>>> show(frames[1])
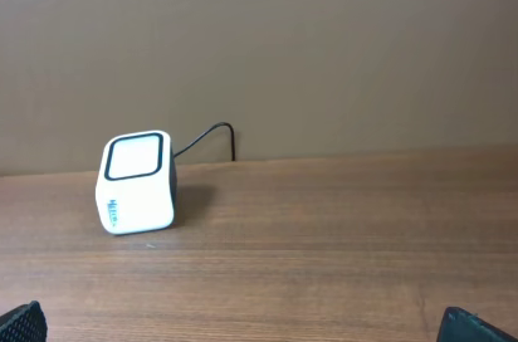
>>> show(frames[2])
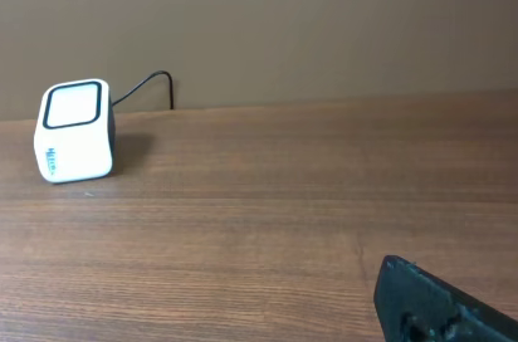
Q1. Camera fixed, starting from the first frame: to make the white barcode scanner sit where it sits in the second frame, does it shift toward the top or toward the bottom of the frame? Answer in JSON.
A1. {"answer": "toward the top"}

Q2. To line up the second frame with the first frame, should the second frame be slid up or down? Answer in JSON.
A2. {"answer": "down"}

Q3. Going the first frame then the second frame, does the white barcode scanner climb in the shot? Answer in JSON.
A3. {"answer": "yes"}

